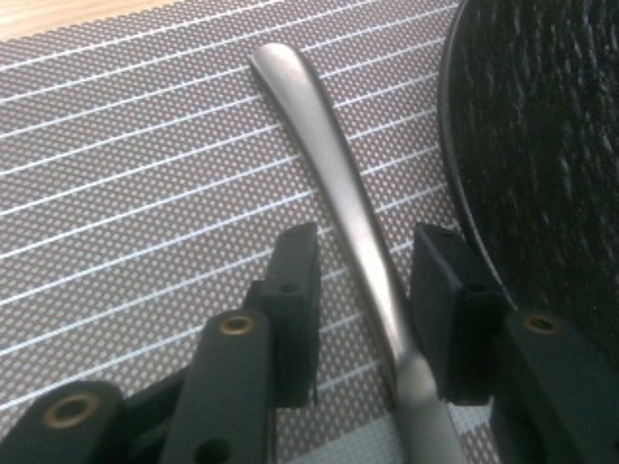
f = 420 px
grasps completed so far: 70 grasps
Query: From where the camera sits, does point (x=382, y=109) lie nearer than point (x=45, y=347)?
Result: no
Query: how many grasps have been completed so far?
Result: 70 grasps so far
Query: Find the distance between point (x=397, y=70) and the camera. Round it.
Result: Somewhere near 14 cm.
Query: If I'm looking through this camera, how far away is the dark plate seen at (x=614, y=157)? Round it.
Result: I'd estimate 12 cm.
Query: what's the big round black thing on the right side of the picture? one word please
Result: plate
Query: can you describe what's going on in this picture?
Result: a dark gripper is reaching down with its two fingers on either side of a shiny metal utensil handle. the handle lies on a grey-brown woven mat with pale stripes. a round black dish or plate sits on the right, and a bit of light wood shows at the top left.
